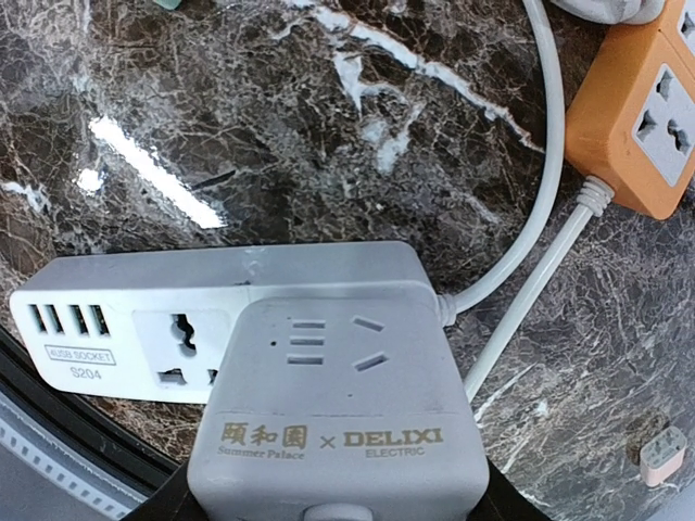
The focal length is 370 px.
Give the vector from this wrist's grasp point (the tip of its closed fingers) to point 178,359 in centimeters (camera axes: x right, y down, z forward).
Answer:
(-5.3, -1.9, 2.1)

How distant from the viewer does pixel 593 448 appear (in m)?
0.20

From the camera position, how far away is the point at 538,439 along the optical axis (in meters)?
0.19

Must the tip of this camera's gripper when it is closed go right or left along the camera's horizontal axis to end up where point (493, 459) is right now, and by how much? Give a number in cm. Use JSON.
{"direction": "right", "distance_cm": 4.2}

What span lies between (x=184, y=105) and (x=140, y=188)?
34mm

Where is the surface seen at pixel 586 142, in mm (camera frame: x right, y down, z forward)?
(85, -41, 103)

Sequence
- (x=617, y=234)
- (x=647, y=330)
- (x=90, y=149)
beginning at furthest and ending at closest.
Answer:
(x=647, y=330), (x=617, y=234), (x=90, y=149)

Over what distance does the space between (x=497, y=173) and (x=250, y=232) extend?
93 mm

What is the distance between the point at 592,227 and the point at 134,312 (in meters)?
0.18

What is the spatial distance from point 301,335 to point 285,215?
56 millimetres

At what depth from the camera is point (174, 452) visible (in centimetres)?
8.2

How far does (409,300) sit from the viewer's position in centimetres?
9.9

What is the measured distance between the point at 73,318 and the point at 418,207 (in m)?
0.13

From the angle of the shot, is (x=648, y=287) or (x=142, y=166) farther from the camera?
(x=648, y=287)

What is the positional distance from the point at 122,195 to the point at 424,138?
11.2 centimetres

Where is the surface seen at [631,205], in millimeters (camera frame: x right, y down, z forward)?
(110, -21, 108)

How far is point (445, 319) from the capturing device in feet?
0.43

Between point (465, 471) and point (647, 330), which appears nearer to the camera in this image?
point (465, 471)

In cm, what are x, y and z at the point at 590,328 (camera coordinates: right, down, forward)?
(12.8, 3.4, 15.7)

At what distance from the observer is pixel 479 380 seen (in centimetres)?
13.6

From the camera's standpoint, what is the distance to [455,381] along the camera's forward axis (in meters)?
0.07

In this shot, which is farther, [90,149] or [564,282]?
[564,282]

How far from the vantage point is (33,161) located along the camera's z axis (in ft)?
0.37

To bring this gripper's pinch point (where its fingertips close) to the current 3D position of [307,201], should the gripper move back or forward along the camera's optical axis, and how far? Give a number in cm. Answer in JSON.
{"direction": "forward", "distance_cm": 3.4}

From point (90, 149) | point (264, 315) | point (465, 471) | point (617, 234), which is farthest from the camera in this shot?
point (617, 234)

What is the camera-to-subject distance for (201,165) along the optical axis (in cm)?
12.1

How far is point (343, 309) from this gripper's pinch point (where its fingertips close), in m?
0.04
